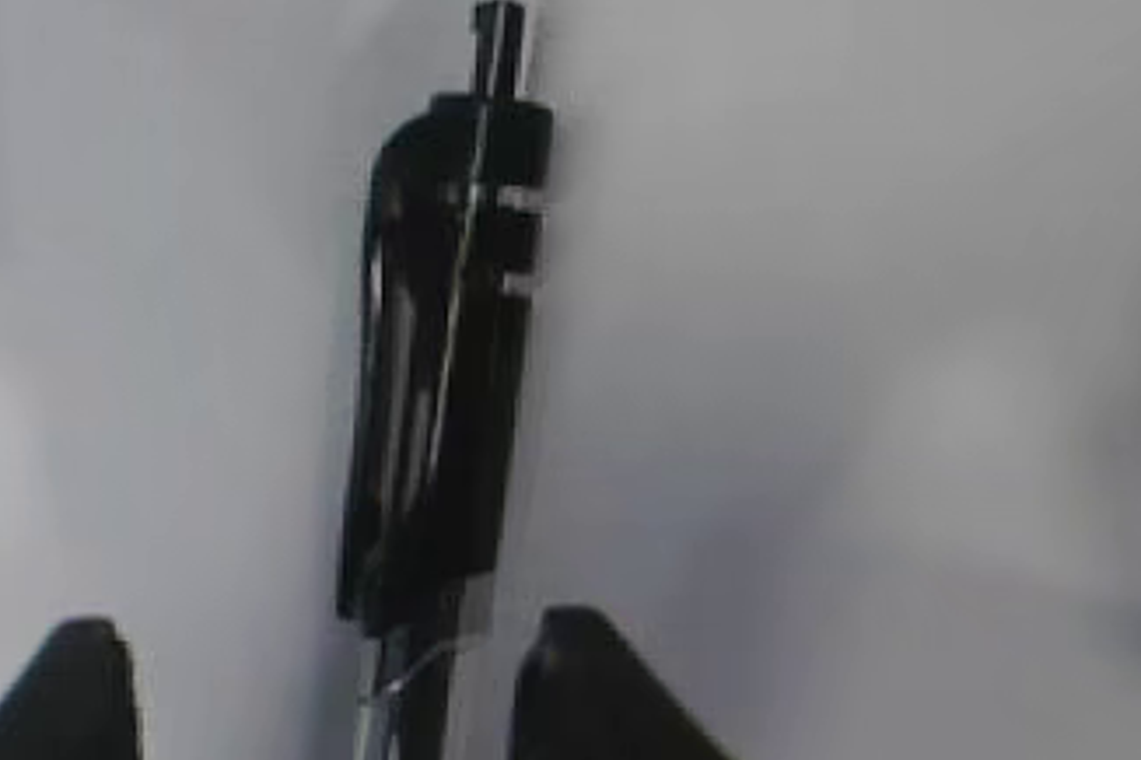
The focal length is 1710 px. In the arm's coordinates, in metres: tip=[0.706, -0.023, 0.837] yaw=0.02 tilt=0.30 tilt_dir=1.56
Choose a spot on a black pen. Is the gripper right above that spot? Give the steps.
Black pen: at (453, 215)
Going straight down, the gripper lands at: (303, 515)
Offset right in the picture ≈ 0.014 m
Offset up in the picture ≈ 0.029 m
Picture right, in the arm's axes = (cos(yaw), sin(yaw)) = (cos(0.02), sin(0.02)) = (1.000, 0.020)
Picture up, in the arm's axes = (-sin(yaw), cos(yaw)) = (-0.020, 1.000)
Move = offset right × picture right + offset up × picture up = 0.014 × (1.000, 0.020) + 0.029 × (-0.020, 1.000) = (0.013, 0.029) m
Target = tip + move = (0.706, -0.023) + (0.013, 0.029) = (0.719, 0.006) m
Distance to move = √(0.013² + 0.029²) = 0.032 m
Lined up (within 0.02 m)? 0.032 ≥ 0.02, so no
